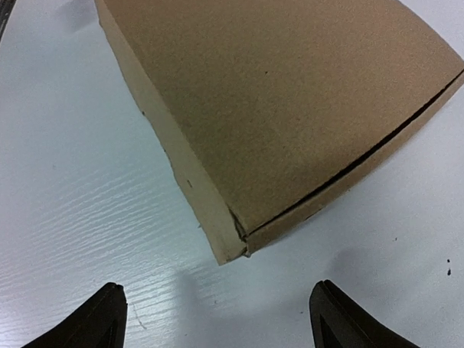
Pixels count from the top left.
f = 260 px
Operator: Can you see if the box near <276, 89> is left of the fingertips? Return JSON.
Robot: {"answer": false}
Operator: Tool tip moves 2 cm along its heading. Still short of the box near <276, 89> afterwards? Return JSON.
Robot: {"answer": true}
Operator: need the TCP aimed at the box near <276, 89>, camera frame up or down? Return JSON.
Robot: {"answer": "up"}
